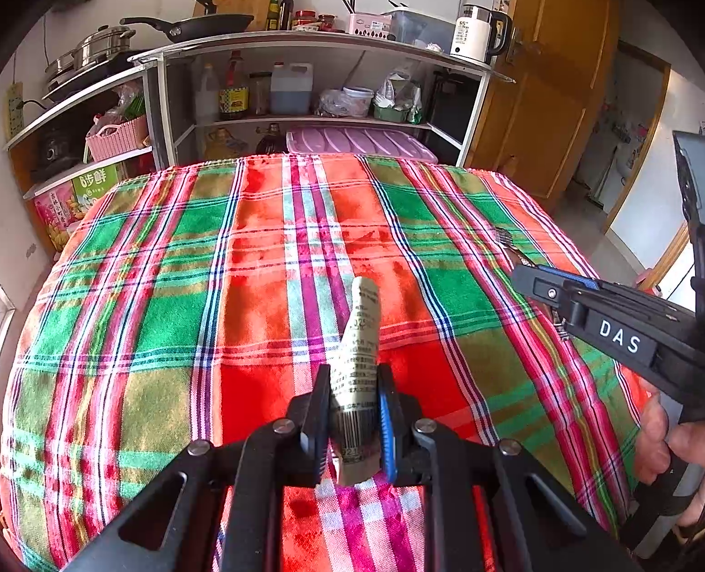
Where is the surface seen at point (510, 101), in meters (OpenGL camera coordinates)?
(0.642, 0.769, -0.825)

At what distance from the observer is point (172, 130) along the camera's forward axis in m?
0.621

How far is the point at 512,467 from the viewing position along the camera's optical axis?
5.2cm

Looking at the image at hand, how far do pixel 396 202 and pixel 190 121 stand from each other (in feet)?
3.227

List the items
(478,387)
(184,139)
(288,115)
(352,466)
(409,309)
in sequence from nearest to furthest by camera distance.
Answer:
(352,466) < (478,387) < (409,309) < (184,139) < (288,115)

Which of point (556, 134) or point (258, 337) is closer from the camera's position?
point (258, 337)

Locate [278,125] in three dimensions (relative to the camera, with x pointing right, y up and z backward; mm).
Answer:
(-292, 644, -957)

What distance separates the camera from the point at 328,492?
0.295 feet

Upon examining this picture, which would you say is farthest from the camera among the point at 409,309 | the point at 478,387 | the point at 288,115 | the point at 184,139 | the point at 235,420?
the point at 288,115

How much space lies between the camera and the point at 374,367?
0.100 meters

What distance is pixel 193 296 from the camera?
0.501ft

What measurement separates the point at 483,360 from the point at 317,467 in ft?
0.402

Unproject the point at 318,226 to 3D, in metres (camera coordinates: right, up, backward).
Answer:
(-0.026, 0.045, -0.208)

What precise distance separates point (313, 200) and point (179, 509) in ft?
0.752

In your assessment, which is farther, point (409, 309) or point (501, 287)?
point (501, 287)

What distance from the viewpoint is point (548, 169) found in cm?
110.9

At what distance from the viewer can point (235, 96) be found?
2.574 feet

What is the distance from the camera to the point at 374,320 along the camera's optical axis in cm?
11.1

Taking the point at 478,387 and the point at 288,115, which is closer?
the point at 478,387

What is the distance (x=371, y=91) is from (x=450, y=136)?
1.230 feet

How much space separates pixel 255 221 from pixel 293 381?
13.2 centimetres

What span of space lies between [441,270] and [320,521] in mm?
175

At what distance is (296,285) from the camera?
0.168 metres
